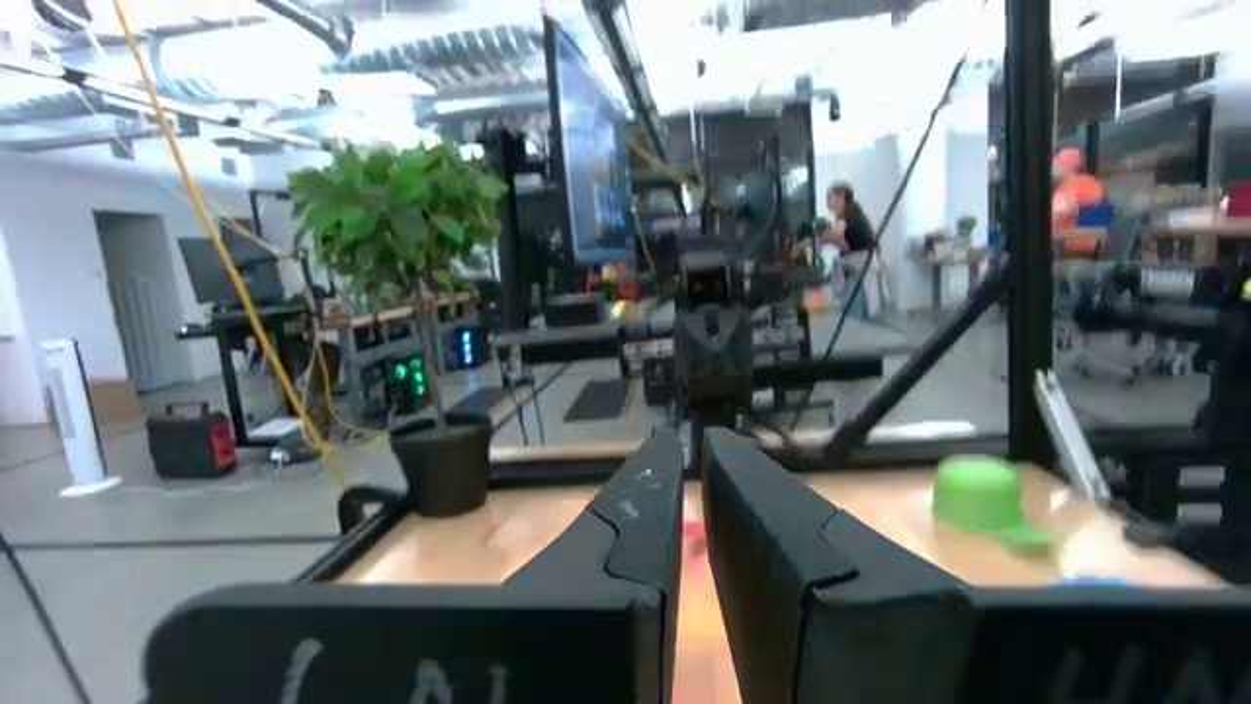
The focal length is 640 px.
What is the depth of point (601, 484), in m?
0.78
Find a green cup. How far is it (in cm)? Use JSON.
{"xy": [980, 491], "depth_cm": 57.4}
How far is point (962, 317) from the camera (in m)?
0.71
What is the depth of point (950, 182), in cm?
532.0
